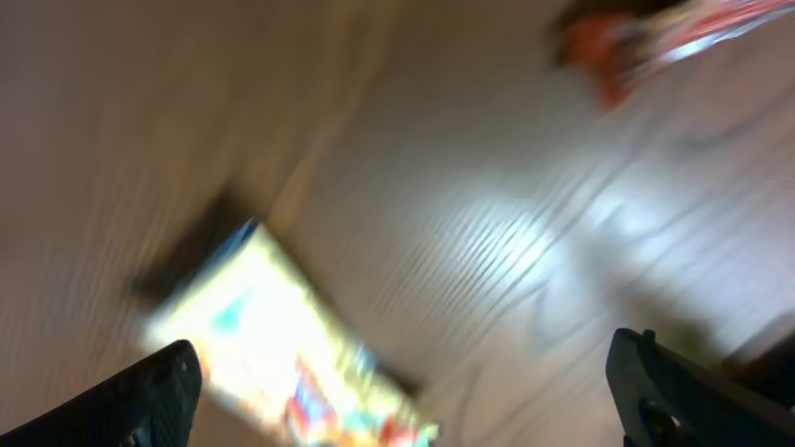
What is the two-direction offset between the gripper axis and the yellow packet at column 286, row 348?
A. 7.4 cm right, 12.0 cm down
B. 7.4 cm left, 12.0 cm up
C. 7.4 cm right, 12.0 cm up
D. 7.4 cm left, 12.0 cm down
D. 7.4 cm left, 12.0 cm down
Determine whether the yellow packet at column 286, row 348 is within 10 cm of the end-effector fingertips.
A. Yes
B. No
B. No
